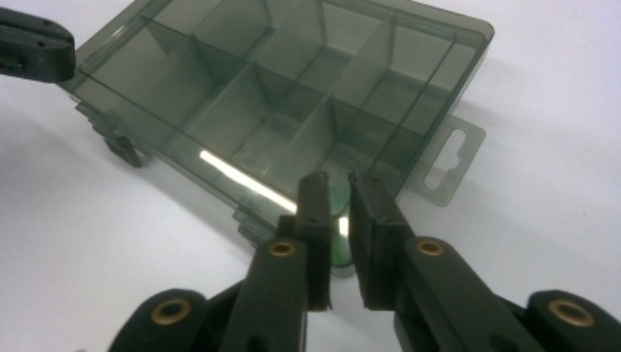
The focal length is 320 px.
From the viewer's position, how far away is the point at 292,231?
0.08 meters

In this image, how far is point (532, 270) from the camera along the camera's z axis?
14.3 cm

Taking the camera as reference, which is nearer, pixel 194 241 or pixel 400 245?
pixel 400 245

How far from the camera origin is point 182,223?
17.9 cm

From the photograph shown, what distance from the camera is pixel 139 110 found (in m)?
0.18

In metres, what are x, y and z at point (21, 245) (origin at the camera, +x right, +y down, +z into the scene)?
(-0.171, 0.041, 0.188)

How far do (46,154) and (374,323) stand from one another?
0.24 metres

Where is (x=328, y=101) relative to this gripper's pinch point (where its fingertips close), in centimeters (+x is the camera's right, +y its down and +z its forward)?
(0.0, -4.2, 4.2)

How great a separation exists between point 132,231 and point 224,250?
5.8 cm

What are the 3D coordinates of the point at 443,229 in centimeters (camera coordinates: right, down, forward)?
(6.5, 2.6, 15.7)

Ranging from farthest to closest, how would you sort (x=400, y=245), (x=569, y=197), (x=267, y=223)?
(x=569, y=197)
(x=267, y=223)
(x=400, y=245)

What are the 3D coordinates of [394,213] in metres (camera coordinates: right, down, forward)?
(0.020, 0.009, 0.075)

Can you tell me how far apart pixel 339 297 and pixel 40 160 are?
0.22 meters

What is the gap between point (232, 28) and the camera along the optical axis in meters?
0.20

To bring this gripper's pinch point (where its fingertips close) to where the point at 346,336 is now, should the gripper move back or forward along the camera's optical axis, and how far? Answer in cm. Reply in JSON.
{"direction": "forward", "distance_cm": 3.1}

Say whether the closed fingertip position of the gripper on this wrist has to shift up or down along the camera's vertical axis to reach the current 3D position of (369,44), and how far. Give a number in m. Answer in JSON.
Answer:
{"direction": "up", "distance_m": 0.075}

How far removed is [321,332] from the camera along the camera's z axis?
0.14 metres

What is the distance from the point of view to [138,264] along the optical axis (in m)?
0.17

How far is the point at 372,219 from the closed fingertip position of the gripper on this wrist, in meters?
0.04

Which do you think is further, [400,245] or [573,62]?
[573,62]

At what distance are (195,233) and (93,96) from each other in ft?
0.32

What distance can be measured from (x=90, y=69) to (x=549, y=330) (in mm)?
231

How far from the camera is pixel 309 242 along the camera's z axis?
0.07m

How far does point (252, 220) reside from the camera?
0.428ft

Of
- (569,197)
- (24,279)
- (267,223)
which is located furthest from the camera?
(24,279)

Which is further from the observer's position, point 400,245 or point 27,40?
point 27,40

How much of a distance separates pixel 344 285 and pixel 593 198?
0.13m
